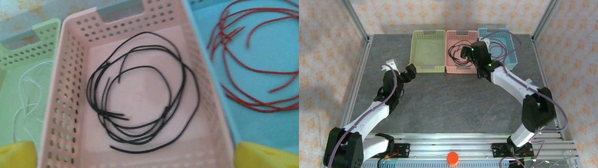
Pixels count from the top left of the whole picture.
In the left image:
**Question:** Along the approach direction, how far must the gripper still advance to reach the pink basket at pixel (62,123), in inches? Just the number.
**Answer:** 6

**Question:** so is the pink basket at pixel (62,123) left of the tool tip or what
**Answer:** yes

